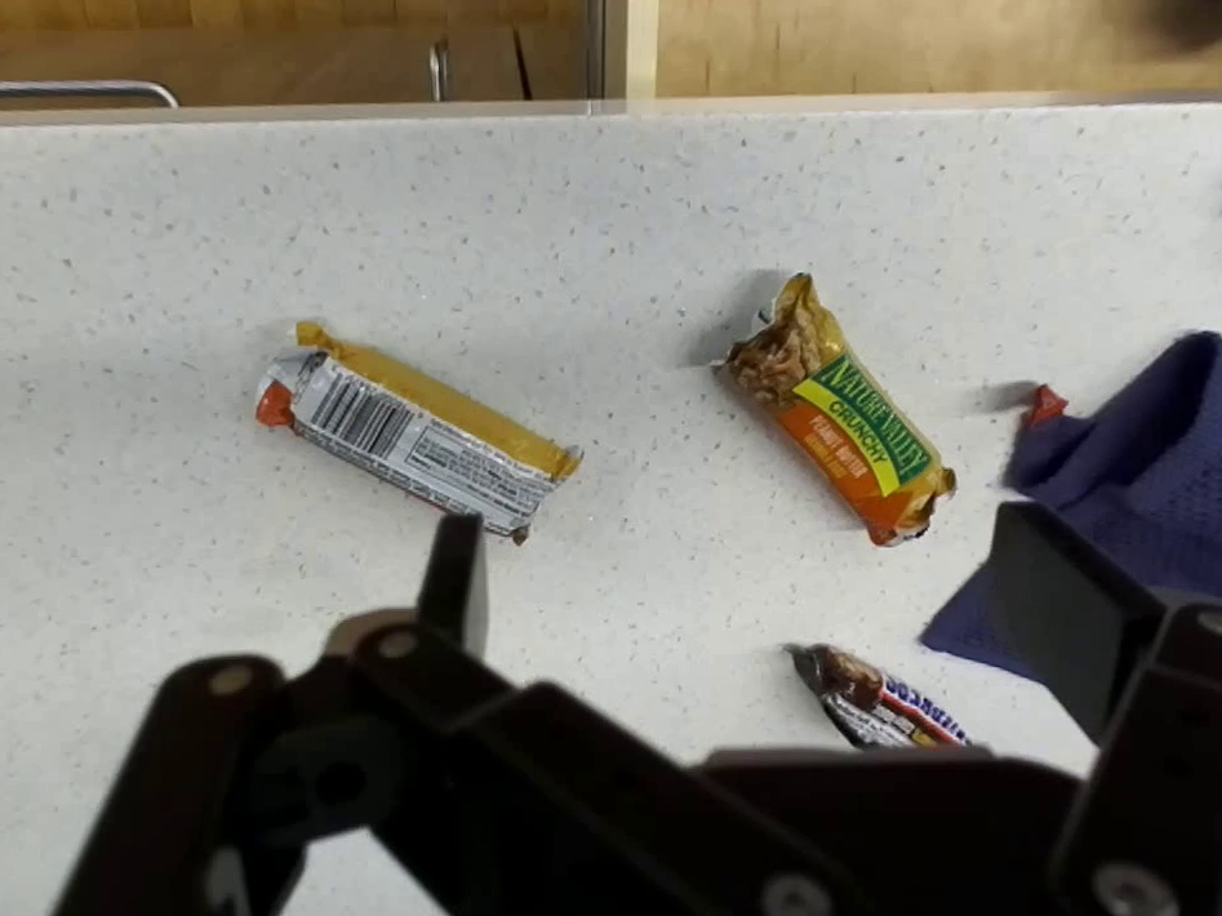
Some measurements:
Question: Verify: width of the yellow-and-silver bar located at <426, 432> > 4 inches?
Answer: nope

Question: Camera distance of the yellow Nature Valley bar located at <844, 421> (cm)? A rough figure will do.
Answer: about 36 centimetres

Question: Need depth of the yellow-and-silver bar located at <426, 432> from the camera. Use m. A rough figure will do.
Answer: about 0.35 metres

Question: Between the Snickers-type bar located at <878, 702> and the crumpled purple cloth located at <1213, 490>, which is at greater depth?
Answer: the Snickers-type bar

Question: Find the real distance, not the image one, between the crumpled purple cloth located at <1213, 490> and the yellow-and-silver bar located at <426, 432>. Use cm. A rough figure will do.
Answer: about 31 centimetres

